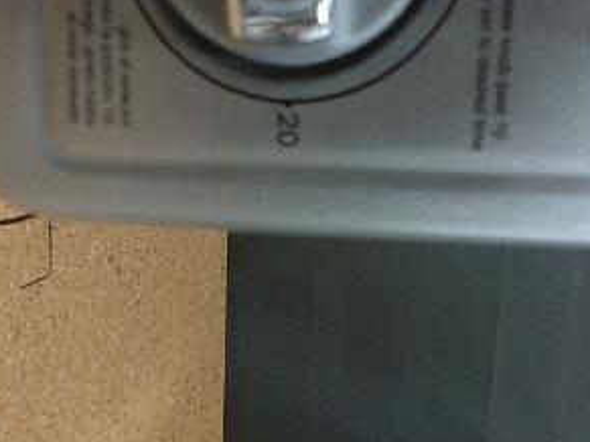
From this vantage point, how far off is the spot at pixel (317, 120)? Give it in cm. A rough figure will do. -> 8
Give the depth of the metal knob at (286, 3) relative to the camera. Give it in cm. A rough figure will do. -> 6
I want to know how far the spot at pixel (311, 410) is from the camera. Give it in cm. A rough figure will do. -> 46
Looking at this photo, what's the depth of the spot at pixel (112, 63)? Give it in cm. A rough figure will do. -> 8
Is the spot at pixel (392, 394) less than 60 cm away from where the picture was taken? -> Yes.
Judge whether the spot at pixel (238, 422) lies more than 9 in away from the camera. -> Yes.
